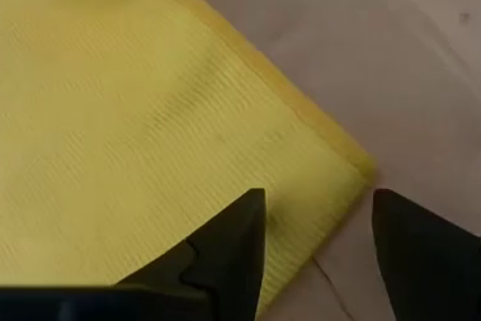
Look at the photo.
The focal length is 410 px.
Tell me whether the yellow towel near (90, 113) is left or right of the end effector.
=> left
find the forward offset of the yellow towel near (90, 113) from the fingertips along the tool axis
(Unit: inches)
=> 1.6 in
